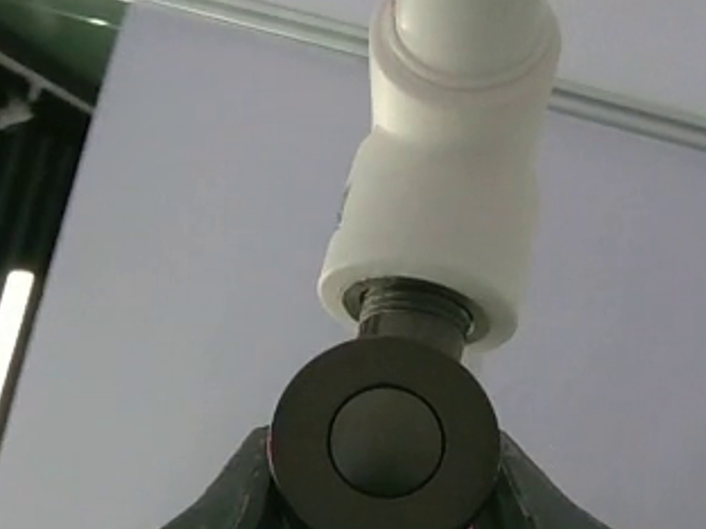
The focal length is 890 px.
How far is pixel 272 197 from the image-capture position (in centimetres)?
104.6

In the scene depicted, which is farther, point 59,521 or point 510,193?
point 59,521

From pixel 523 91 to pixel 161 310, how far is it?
3.111ft

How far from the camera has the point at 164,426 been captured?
3.454ft

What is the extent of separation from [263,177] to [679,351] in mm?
511

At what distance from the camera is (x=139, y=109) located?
42.88 inches

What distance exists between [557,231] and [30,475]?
694 millimetres

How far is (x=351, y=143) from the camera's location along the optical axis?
3.392ft

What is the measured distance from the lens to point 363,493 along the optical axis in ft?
0.41

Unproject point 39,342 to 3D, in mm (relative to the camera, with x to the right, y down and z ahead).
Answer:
(-379, 96, 1091)

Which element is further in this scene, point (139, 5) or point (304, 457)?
point (139, 5)

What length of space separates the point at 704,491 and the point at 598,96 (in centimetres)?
45.0

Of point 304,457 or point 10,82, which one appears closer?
point 304,457

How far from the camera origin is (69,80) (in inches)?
92.27

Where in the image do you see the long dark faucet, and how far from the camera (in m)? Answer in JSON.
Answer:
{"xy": [385, 439], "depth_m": 0.128}

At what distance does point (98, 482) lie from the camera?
1.06 metres

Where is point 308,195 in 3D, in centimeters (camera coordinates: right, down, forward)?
(-5.0, -7.8, 103.8)

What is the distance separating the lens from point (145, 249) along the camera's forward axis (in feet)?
3.52
